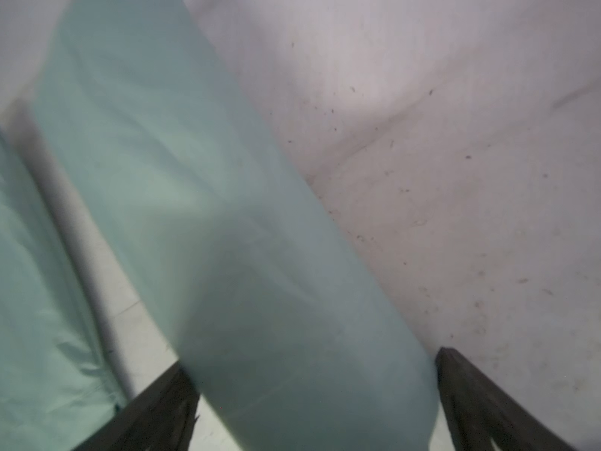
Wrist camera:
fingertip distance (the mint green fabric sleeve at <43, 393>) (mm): 143
